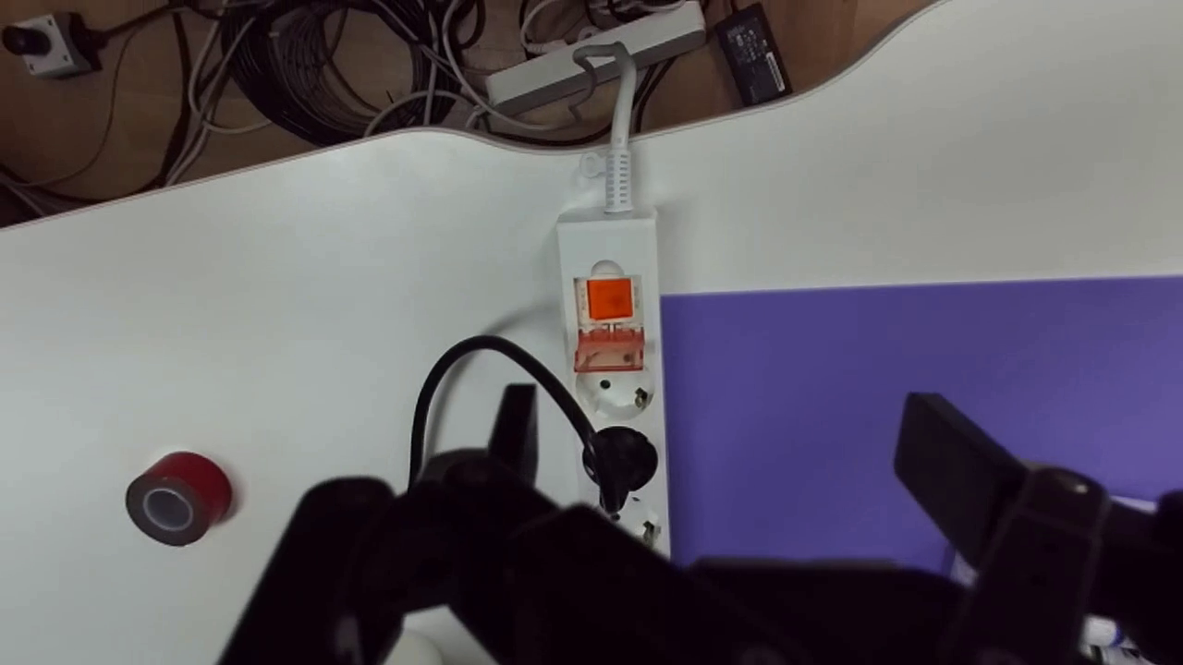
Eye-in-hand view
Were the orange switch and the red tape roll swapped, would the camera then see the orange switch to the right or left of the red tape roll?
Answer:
Left
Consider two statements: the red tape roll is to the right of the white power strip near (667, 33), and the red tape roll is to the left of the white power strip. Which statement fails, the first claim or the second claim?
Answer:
The first claim
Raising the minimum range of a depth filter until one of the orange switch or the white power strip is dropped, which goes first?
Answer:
The orange switch
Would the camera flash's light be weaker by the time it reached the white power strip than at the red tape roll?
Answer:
Yes
